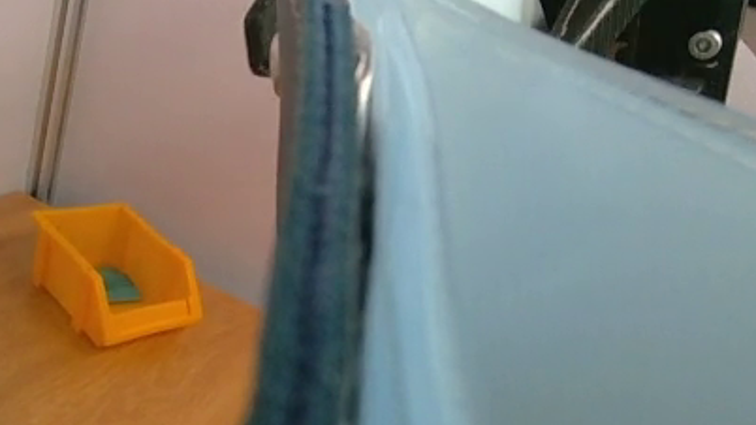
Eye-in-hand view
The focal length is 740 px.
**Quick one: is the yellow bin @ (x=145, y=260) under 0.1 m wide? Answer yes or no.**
No.

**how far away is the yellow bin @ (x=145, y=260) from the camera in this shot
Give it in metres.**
The camera is 0.848 m from the yellow bin @ (x=145, y=260).

